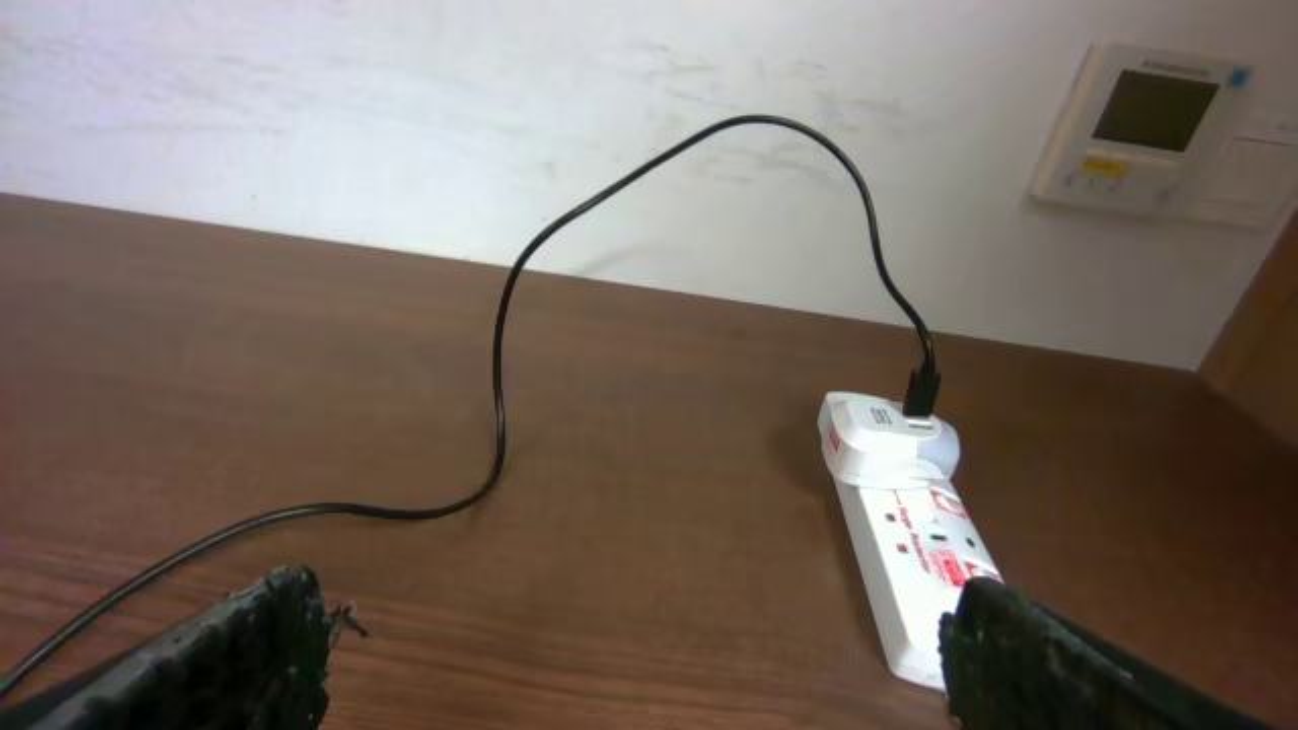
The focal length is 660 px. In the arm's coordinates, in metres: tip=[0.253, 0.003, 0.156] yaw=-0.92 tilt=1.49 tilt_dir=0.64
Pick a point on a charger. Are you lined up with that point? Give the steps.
Charger: pixel (887, 441)
Spot straight below the gripper: below the picture
Offset right in the picture ≈ 0.147 m
Offset up in the picture ≈ 0.226 m
Picture right, in the arm's axes = (cos(yaw), sin(yaw)) = (cos(-0.92), sin(-0.92)) = (0.606, -0.796)
Picture up, in the arm's axes = (-sin(yaw), cos(yaw)) = (0.796, 0.606)
Move = offset right · picture right + offset up · picture up = 0.147 · (0.606, -0.796) + 0.226 · (0.796, 0.606) = (0.269, 0.020) m
New position = tip + move = (0.253, 0.003) + (0.269, 0.020) = (0.522, 0.023) m
Length of the move = √(0.269² + 0.020²) = 0.270 m
Lined up (within 0.02 m)? 0.270 ≥ 0.02, so no
